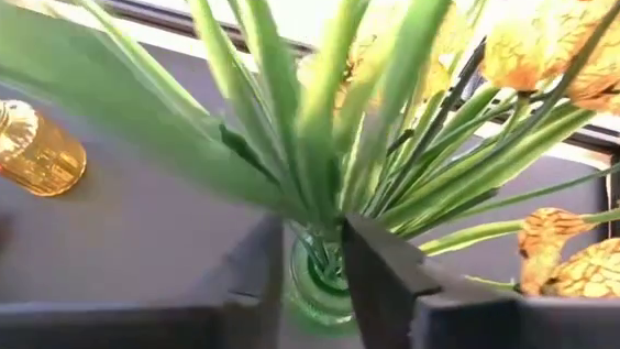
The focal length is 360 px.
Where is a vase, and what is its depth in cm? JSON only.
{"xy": [18, 145], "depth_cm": 27.7}
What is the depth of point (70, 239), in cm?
32.5
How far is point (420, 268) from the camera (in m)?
0.07
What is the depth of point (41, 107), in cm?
38.4
